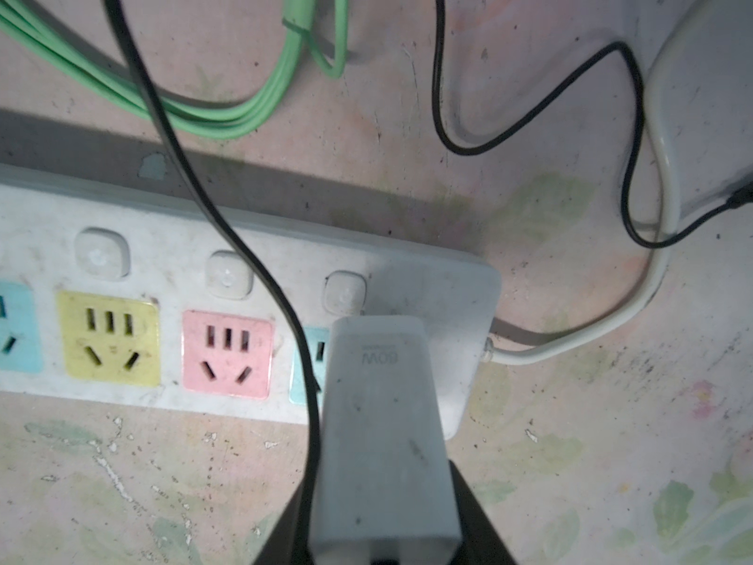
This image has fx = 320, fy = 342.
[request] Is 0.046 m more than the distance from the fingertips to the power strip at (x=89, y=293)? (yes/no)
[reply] no
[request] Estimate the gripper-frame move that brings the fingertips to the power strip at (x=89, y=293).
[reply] left 0.101 m / up 0.038 m / forward 0.041 m
